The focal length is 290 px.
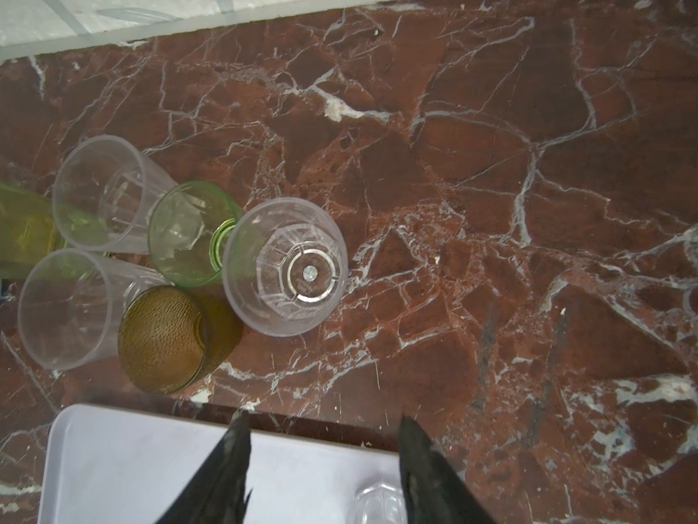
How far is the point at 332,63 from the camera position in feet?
0.972

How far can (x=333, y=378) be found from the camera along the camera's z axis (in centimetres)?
26.4

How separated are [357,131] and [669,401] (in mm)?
315

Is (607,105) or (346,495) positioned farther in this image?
(607,105)

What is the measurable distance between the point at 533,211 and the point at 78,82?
510mm

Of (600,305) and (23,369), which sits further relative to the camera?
(23,369)

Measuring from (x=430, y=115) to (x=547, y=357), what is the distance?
0.216 meters

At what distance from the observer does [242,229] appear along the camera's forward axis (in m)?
0.196

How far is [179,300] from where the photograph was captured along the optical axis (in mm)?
202

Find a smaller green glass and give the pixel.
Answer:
[189, 232]

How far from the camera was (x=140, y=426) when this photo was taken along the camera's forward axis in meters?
0.271

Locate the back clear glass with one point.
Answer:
(100, 194)

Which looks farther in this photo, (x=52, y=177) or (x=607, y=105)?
(x=52, y=177)

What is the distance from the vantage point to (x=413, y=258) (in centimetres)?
26.9

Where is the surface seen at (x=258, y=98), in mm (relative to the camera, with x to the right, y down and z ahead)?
(-96, -160, 300)

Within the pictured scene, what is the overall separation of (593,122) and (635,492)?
0.883 ft

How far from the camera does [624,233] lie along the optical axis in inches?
10.14

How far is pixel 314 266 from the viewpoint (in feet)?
0.904

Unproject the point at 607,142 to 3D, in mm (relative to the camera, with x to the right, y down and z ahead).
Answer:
(211, -92, 266)
